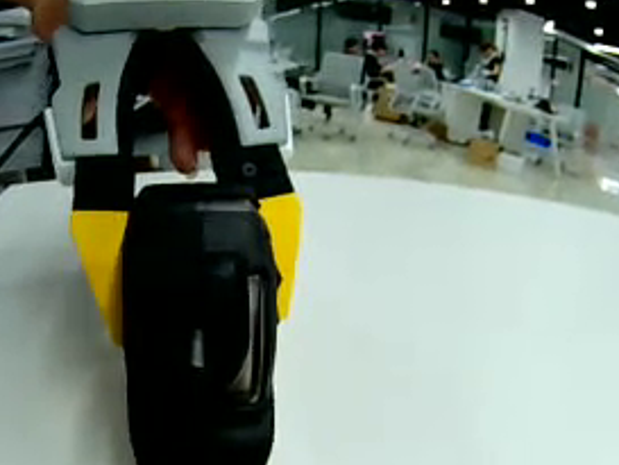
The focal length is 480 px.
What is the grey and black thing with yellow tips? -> A gripper
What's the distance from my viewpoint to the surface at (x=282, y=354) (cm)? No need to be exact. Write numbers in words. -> twenty-three centimetres
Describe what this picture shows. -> A gripper with yellow-tipped jaws holds a dark black object over a white surface, with an office of desks, chairs and people blurred in the background.
